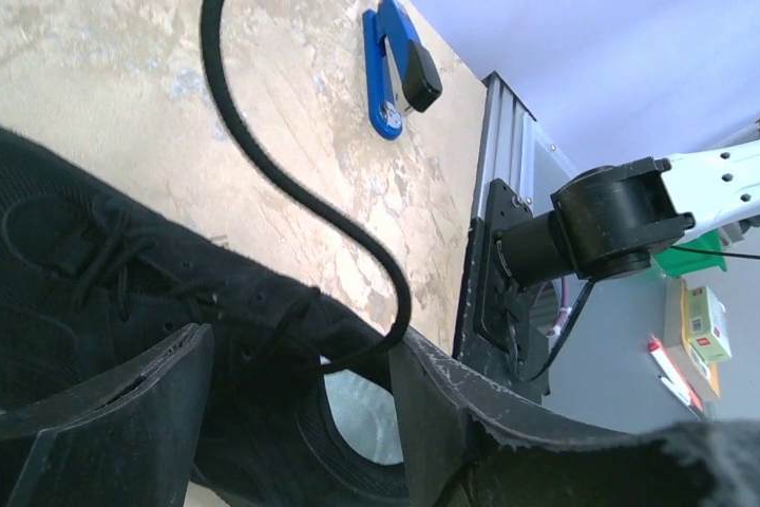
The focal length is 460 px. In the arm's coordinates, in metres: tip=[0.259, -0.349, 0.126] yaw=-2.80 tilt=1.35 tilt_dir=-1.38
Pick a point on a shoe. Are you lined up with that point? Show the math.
Shoe: at (38, 277)
Where the gripper would land if lowered straight down: (277, 344)
Offset right in the image ~ -0.075 m
Offset up in the image ~ 0.016 m
Image right, in the arm's axes = (cos(yaw), sin(yaw)) = (cos(-2.80), sin(-2.80)) = (-0.942, -0.335)
Image up, in the arm's axes = (-sin(yaw), cos(yaw)) = (0.335, -0.942)
Move = offset right * image right + offset up * image up = -0.075 * (-0.942, -0.335) + 0.016 * (0.335, -0.942) = (0.076, 0.010) m
Target = tip + move = (0.259, -0.349) + (0.076, 0.010) = (0.335, -0.339) m
Distance to move = sqrt(0.076**2 + 0.010**2) = 0.077 m
Lined up (within 0.02 m)? 0.077 >= 0.02, so no
